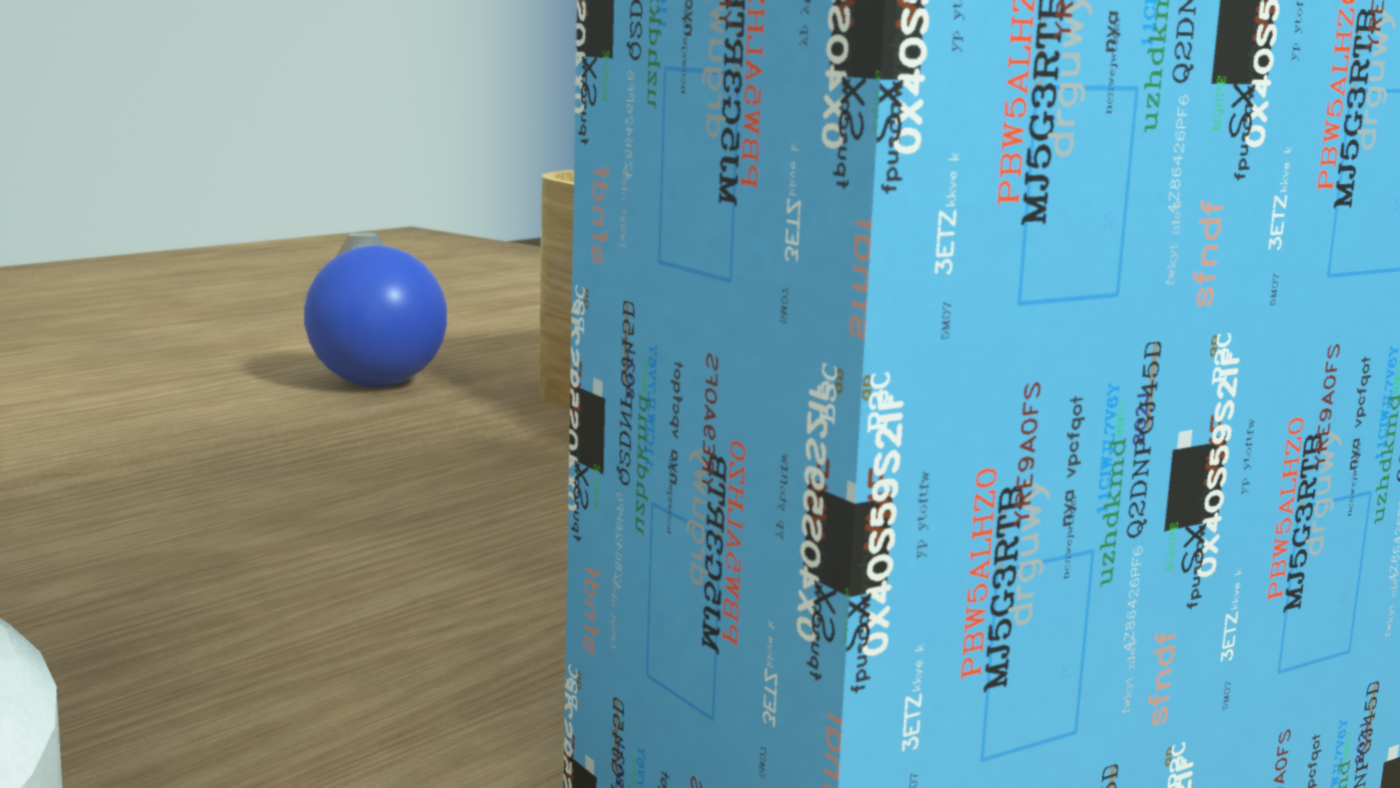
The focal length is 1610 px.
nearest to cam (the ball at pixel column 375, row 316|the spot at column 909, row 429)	the spot at column 909, row 429
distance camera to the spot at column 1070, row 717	19.3 cm
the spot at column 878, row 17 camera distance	15.6 cm
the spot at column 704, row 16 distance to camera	18.1 cm
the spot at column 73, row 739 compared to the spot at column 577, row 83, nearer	the spot at column 577, row 83
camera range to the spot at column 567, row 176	49.0 cm
